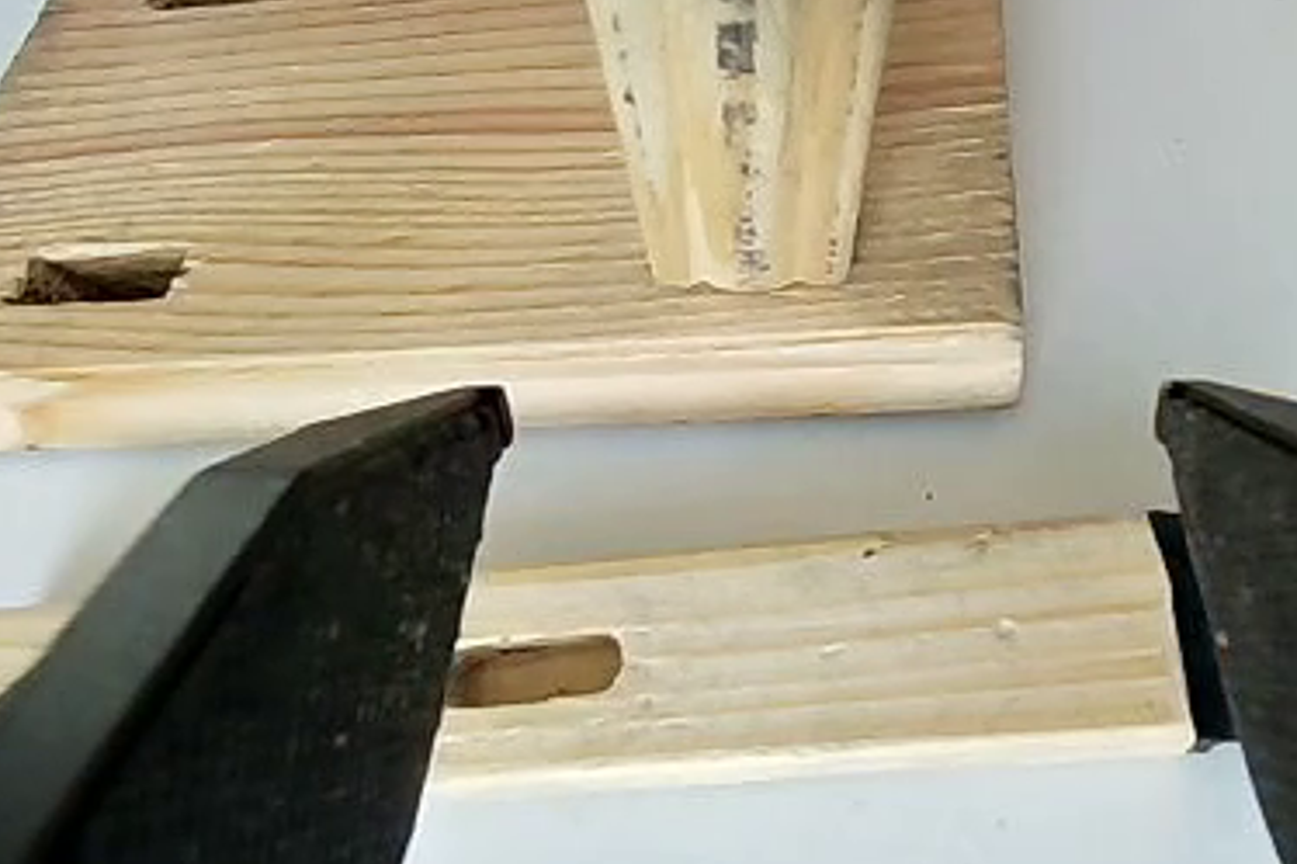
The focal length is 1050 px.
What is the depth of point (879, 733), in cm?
15.1
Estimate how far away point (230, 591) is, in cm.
6.1
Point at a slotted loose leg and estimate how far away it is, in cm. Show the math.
Location: (702, 661)
Edges: (802, 545), (815, 767)
Apparent size = sqrt((815 - 802)^2 + (767 - 545)^2) = 222 px
True size ≈ 3.3 cm
Depth = focal length * true size / apparent size = 1050 * 3.3 / 222 = 15.6 cm
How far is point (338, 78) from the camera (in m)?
0.231
